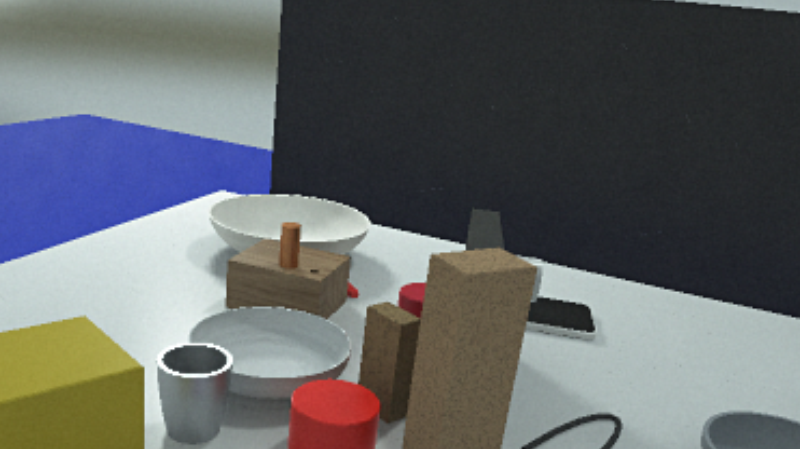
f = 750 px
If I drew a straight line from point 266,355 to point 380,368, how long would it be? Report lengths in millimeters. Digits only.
112
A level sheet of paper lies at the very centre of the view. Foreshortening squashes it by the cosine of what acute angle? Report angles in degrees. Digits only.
74
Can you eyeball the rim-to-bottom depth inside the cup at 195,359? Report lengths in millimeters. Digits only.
46
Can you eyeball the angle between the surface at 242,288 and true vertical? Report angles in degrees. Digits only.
0
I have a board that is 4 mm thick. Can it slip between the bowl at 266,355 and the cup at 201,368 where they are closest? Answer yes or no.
yes
